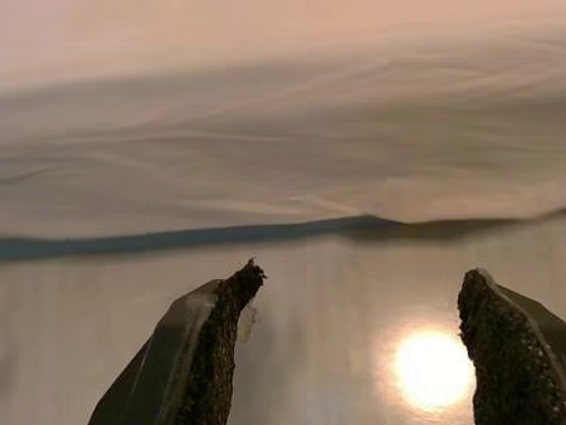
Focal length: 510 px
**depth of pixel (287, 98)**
31.1 cm.

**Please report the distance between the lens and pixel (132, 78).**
It's 31.0 cm away.

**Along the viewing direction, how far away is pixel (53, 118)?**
33.0 cm, roughly.

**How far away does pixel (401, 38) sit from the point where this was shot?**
Around 28.2 cm.

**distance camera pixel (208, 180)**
About 39.4 cm from the camera.

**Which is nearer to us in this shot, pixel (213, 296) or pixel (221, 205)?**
Should be pixel (213, 296).

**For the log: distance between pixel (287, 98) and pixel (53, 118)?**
I get 15.0 cm.

